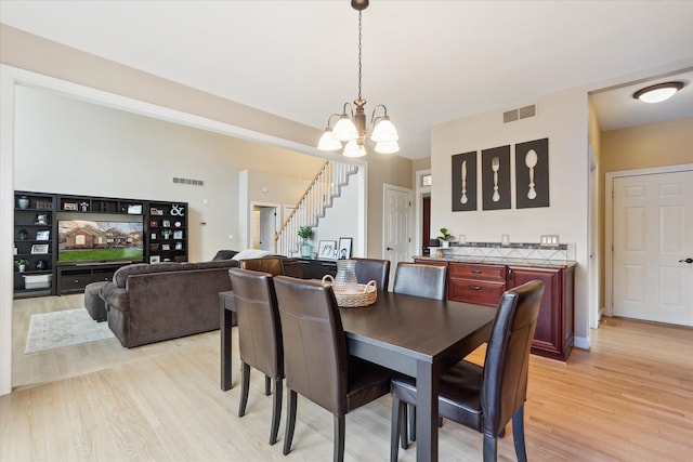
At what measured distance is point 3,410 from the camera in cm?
209

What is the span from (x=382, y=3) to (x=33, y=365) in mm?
4214

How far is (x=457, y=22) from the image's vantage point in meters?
2.29

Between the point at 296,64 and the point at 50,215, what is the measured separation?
21.3ft

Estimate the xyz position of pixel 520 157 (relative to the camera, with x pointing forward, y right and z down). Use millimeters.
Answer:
(3645, 2055, -870)

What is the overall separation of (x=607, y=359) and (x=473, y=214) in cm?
200

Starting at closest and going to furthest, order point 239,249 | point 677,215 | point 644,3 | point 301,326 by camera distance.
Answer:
1. point 301,326
2. point 644,3
3. point 677,215
4. point 239,249

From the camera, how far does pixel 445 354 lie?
1.22 metres

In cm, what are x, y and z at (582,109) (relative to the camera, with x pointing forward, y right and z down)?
(324, 248, -128)

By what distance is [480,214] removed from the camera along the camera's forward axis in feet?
13.1

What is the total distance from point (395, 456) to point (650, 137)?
5.35 m

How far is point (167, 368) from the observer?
9.07 feet

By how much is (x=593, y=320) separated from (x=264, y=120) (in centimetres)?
498

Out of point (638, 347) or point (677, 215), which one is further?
point (677, 215)

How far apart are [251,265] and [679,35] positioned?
3.88 m

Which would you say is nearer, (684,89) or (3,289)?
(3,289)

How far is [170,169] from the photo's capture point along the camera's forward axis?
25.2 ft

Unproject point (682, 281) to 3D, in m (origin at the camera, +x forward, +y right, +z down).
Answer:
(3.98, 4.34, 0.66)

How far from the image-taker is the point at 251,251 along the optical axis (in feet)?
15.4

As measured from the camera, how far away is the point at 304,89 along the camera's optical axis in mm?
3400

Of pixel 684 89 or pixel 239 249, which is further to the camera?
pixel 239 249

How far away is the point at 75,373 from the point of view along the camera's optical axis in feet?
8.70

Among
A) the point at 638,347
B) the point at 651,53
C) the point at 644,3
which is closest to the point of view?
the point at 644,3
